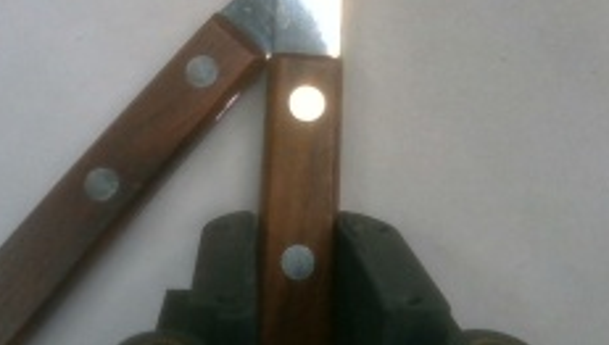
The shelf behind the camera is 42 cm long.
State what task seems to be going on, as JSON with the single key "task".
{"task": "grasping a riveted utensil by its handle"}
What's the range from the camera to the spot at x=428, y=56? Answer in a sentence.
The camera sees the spot at x=428, y=56 at a depth of 0.117 m.
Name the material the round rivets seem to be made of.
Silvery metal
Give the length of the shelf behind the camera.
42 cm
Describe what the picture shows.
Two utensils with brown wooden handles and metal rivets lie on a pale surface, with dark gripper fingers on either side of one handle.
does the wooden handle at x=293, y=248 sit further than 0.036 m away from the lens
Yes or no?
yes
